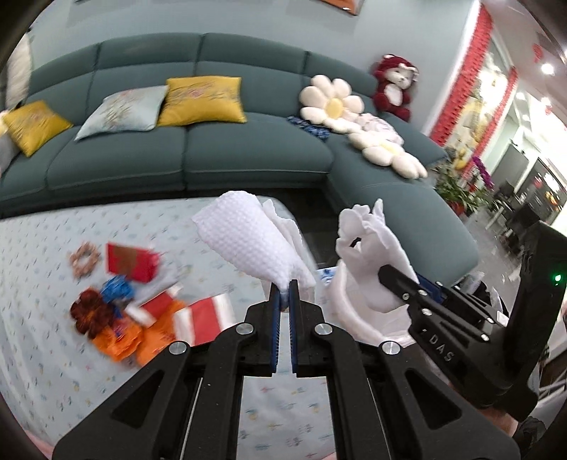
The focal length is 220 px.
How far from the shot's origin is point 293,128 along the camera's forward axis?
1073 millimetres

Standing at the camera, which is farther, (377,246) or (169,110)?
(169,110)

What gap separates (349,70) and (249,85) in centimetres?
82.7

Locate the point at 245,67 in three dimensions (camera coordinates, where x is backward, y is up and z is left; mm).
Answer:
(-1081, 1029, 244)

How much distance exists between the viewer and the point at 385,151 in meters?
1.020

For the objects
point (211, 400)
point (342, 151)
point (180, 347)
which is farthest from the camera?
point (342, 151)

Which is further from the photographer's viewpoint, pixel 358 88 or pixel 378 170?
pixel 358 88

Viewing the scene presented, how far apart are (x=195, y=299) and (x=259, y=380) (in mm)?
171

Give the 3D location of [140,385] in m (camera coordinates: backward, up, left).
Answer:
(-0.044, -0.049, 0.045)

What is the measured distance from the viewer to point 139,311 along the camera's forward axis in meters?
0.251

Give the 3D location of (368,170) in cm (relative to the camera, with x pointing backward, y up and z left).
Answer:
(-95.8, 28.4, -39.9)

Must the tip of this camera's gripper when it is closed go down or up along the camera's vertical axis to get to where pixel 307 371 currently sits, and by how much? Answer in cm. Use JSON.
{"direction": "down", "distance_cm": 1.8}

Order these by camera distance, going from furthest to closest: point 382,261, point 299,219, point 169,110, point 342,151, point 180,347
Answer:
point 299,219 → point 342,151 → point 169,110 → point 382,261 → point 180,347

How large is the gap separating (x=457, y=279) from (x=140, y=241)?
1.169 metres

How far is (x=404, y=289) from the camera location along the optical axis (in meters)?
0.146

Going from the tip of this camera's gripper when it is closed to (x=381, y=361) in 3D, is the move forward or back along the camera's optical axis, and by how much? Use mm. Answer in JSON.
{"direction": "back", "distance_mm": 68}

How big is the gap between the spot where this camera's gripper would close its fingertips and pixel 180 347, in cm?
7.6

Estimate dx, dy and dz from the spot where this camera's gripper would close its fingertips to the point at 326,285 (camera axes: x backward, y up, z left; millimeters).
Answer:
(-300, -78, -87)

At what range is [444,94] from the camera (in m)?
1.162

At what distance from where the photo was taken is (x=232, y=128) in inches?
35.62

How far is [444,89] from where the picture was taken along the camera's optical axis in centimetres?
114.6

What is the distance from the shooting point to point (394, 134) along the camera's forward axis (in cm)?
138.3

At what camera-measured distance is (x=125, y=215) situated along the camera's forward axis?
0.410m

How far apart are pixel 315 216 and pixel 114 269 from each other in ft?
3.736

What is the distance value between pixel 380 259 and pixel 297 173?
88.1 cm

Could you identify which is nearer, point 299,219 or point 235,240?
point 235,240

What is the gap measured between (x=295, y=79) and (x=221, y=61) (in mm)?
514
